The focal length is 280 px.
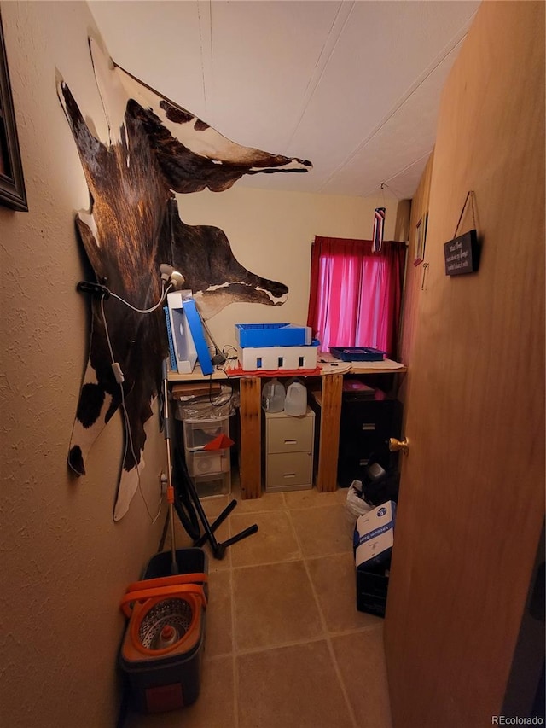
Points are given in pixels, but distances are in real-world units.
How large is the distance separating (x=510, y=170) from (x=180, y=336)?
1769 millimetres

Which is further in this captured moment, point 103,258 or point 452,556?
point 103,258

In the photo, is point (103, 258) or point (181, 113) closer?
point (103, 258)

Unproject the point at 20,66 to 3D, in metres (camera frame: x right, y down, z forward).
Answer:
(-0.50, -0.59, 0.56)

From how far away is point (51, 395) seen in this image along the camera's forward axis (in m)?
0.65

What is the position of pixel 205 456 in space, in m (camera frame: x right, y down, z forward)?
(-0.49, 0.66, 2.02)

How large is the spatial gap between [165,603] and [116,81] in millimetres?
2072

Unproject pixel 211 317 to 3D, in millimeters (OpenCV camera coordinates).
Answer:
(-522, -396, 2379)

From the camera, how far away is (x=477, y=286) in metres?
0.58

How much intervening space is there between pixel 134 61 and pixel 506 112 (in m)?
1.34

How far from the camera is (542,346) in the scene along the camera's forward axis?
1.34 feet

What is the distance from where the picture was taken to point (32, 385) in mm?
582

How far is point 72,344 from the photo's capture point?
747 mm

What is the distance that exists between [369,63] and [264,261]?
4.55ft

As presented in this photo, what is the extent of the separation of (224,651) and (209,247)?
2412 mm

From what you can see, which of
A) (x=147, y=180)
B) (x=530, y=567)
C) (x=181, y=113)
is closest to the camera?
(x=530, y=567)

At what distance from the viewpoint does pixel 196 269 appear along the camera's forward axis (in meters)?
2.28

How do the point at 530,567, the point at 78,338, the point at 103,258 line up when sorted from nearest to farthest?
the point at 530,567, the point at 78,338, the point at 103,258

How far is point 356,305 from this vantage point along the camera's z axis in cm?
252

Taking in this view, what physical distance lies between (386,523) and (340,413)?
0.81 m

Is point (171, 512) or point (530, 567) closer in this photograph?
point (530, 567)

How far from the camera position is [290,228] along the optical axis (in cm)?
235

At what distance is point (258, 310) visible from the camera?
2451mm
